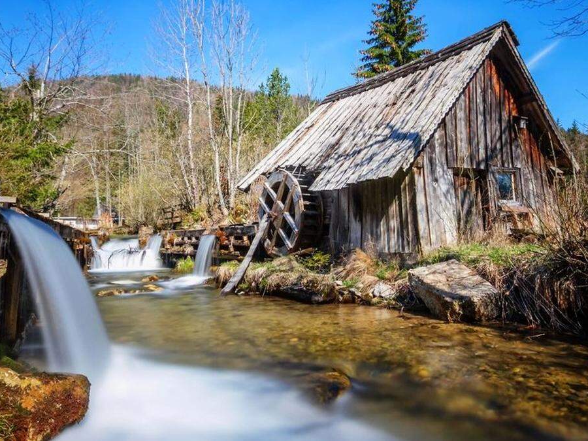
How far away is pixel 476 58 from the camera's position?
30.9ft

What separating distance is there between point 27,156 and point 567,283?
49.5ft

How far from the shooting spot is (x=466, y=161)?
9.60 metres

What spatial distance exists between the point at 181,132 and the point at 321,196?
16.6m

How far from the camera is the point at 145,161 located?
32722 mm

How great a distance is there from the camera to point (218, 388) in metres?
4.17

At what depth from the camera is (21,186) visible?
40.6 feet

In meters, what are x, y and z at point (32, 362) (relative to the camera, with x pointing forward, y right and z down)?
(4.40, -2.72, 1.47)

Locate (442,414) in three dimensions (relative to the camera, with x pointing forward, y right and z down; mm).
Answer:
(3358, 1181, 1541)

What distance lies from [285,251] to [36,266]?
23.9 feet

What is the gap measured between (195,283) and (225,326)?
5.86m

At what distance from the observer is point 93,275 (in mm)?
15147

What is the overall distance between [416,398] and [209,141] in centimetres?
2221

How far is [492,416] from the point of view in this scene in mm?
3216

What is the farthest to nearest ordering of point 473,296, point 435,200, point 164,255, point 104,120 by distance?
point 104,120 > point 164,255 > point 435,200 > point 473,296

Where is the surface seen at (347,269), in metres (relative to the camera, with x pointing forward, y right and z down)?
(9.32, 1.19, 1.08)

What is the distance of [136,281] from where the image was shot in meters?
13.1

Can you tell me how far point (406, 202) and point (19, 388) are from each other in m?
7.62

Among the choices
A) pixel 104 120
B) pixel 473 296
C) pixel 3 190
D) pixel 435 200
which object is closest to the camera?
pixel 473 296

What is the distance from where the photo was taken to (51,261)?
497 cm

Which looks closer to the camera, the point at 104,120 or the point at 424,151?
the point at 424,151

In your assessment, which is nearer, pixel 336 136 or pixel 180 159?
pixel 336 136

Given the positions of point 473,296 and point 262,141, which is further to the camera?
point 262,141
